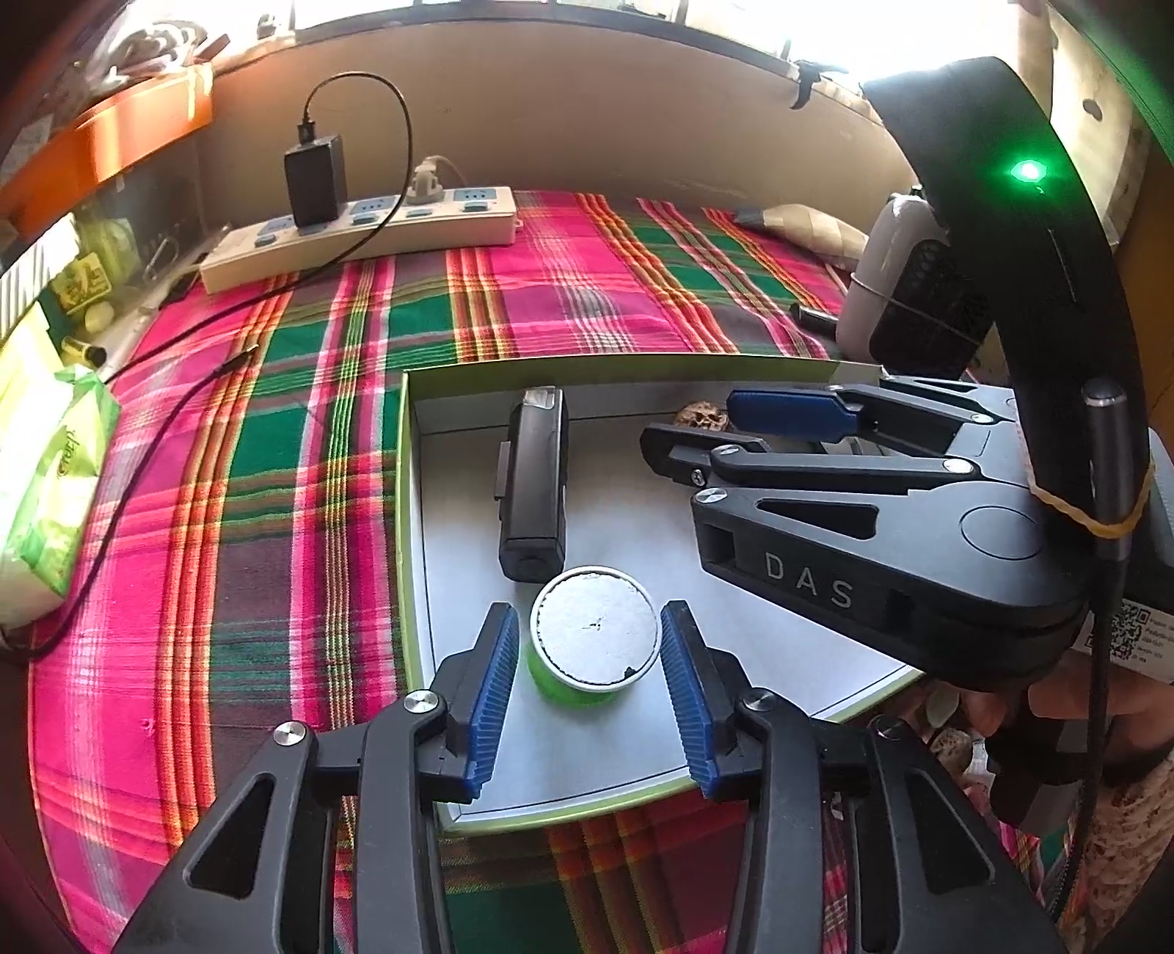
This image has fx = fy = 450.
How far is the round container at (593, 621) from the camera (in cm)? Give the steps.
Actual size ~ 3.2 cm
Opposite edges: (530, 635), (660, 635)
Apparent size = 660 - 530 = 130 px
Depth = focal length * actual size / apparent size = 450 * 3.2 / 130 = 11.1 cm
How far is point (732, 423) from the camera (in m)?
0.181
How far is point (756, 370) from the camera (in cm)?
18.7
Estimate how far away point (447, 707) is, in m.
0.078
